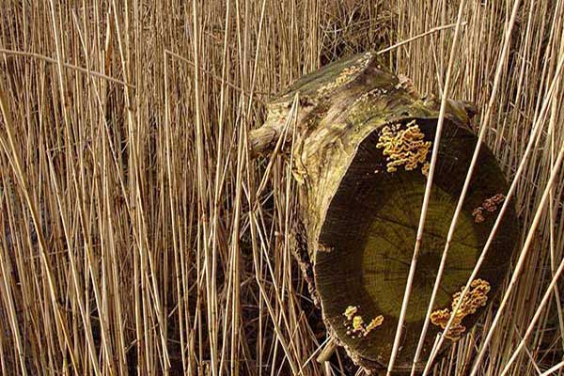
the cut log at [384, 205]_width	0.40 m.
